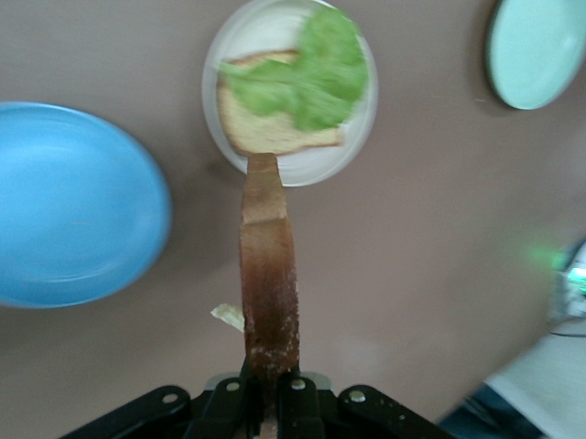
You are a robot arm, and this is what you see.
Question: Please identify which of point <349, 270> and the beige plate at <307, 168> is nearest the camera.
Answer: beige plate at <307, 168>

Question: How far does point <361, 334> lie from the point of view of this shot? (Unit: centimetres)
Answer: 59.9

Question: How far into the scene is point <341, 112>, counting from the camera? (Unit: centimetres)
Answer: 40.7

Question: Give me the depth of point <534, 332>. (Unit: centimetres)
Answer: 86.5

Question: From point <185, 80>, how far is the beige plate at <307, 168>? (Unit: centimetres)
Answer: 16.8

